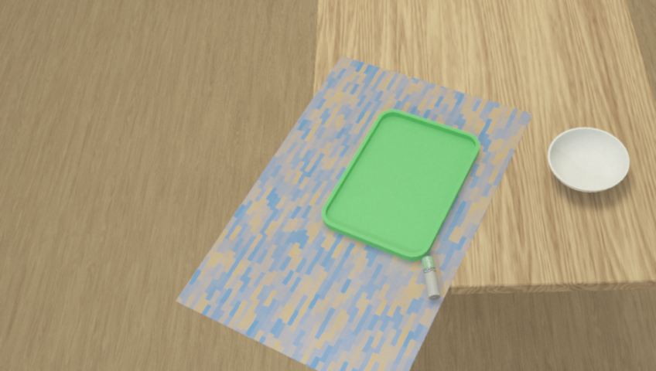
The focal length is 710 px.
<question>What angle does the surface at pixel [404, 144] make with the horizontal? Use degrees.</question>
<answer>0 degrees.</answer>
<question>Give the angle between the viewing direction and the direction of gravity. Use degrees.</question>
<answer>35 degrees.</answer>
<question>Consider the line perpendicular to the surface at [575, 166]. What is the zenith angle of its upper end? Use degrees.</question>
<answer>0 degrees.</answer>
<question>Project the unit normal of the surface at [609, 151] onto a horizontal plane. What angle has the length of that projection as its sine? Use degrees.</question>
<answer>48 degrees.</answer>
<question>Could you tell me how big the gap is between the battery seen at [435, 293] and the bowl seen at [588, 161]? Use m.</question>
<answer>0.235 meters.</answer>
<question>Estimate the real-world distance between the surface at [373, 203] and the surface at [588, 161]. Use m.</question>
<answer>0.356 meters.</answer>
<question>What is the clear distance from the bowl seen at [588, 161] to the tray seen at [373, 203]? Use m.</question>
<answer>0.110 meters.</answer>
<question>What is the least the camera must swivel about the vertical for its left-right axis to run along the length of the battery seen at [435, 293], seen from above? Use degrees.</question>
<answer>85 degrees.</answer>
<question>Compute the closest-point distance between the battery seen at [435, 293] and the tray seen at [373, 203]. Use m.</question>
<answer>0.005 meters.</answer>
